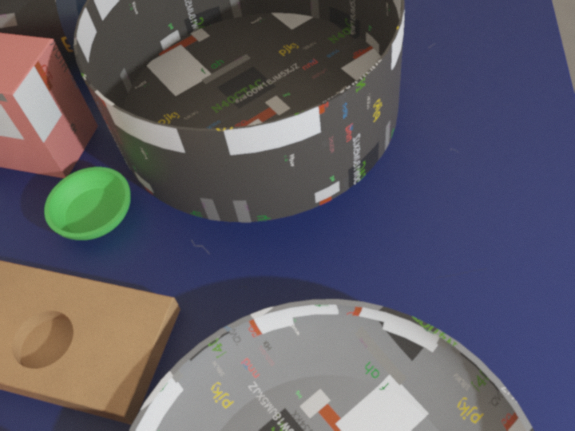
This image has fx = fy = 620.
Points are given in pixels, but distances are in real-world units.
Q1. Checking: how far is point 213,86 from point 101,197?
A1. around 11.0 cm

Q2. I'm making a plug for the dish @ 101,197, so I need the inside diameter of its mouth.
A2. around 4.7 cm

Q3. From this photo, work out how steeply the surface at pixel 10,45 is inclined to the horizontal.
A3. around 0 degrees

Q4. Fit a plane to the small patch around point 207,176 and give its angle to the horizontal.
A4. around 90 degrees

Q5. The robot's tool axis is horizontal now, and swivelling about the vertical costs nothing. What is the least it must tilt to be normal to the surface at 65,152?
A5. around 0 degrees

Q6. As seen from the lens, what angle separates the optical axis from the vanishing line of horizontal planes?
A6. around 55 degrees

